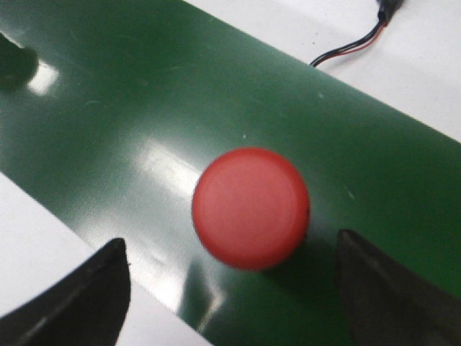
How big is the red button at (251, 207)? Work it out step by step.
Physical size ≈ 3.7 cm
Edge pixels: (251, 148), (251, 269)
Size in the image = 269 - 148 = 121 px
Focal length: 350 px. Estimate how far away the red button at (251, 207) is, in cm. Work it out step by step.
Depth = focal length · physical size / size in the image = 350 · 3.7 / 121 = 10.7 cm
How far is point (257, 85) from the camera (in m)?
0.201
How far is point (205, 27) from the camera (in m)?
0.215
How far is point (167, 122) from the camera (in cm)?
20.3
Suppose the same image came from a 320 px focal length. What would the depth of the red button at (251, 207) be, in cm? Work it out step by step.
Depth = focal length · physical size / size in the image = 320 · 3.7 / 121 = 9.8 cm
